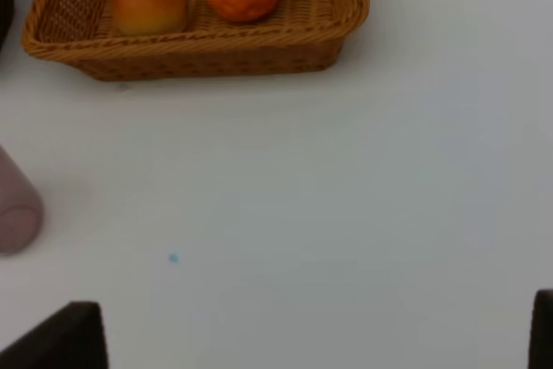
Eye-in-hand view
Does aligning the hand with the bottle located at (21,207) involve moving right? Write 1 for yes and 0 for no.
0
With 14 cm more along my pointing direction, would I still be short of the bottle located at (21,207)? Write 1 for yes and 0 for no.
1
